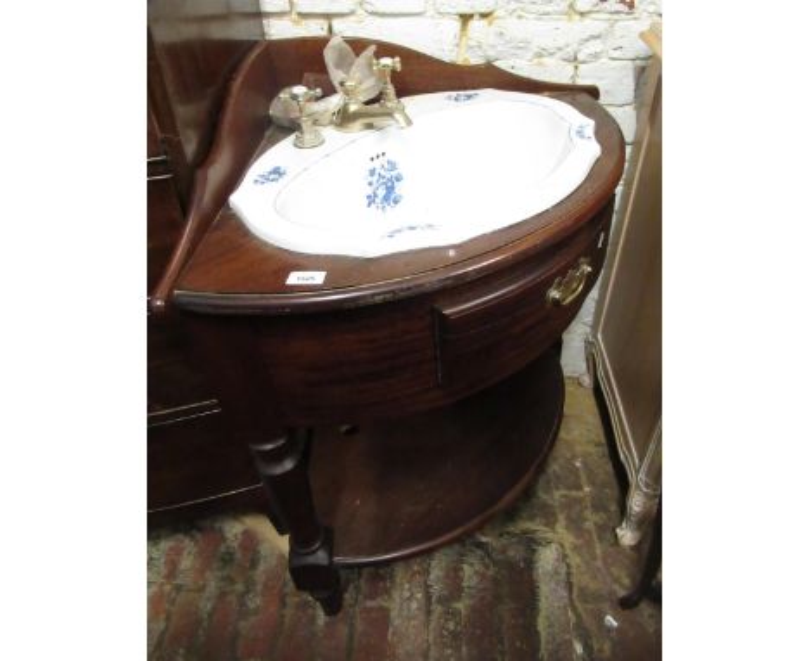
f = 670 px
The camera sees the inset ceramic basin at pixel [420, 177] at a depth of 1185 millimeters.
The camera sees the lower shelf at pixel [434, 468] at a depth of 1395 millimeters.
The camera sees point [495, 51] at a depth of 1241 millimeters.
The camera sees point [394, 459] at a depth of 1433 millimeters.
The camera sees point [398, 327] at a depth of 842 millimeters.
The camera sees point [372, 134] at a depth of 1120 millimeters.
